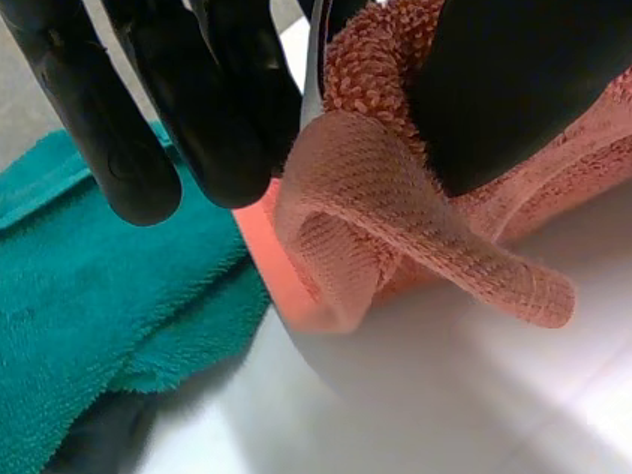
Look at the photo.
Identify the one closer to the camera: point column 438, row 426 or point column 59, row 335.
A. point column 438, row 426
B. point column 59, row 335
A
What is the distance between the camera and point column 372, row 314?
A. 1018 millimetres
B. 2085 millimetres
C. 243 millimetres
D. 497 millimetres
C
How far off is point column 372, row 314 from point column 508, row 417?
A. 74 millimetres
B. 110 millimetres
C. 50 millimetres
A
